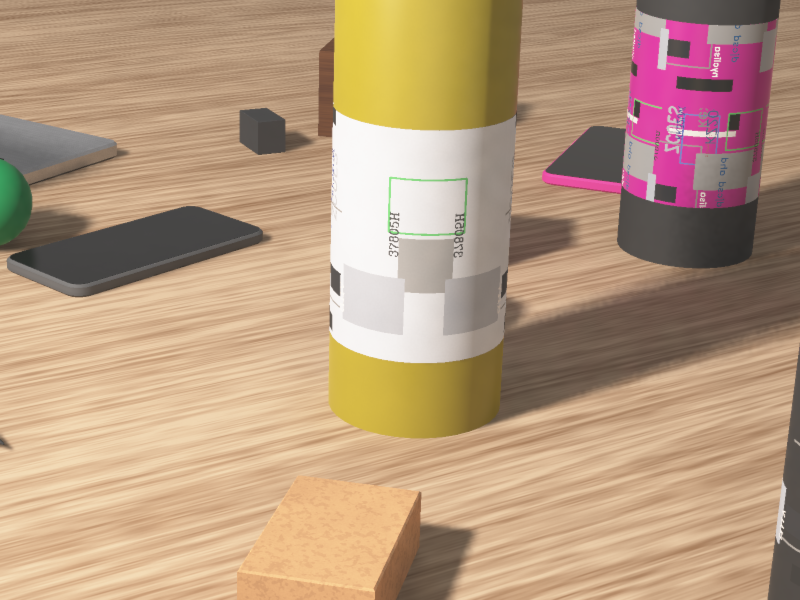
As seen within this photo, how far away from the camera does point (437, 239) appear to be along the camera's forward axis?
78.3 cm

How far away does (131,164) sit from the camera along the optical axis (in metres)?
1.236

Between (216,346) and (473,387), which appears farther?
(216,346)

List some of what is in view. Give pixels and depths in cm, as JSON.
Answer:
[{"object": "phone", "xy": [133, 250], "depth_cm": 103.6}, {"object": "box", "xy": [334, 543], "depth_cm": 66.5}]

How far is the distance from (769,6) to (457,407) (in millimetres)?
360

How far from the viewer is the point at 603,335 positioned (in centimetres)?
95.2

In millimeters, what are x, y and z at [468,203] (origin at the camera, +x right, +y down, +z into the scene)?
(32, -45, 782)

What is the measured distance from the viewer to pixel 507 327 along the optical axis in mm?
959

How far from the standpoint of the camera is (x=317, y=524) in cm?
67.9

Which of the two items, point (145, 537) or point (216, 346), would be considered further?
point (216, 346)

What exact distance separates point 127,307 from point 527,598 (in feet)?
1.224

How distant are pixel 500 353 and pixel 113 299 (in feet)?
0.859

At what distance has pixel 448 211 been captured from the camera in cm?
77.9

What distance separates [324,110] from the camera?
131.5 cm

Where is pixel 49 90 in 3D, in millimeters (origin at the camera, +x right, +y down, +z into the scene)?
(-299, -179, 1431)

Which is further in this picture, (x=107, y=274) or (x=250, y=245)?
(x=250, y=245)

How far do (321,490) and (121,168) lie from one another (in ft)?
1.883

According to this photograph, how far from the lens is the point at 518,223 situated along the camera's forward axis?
1135mm
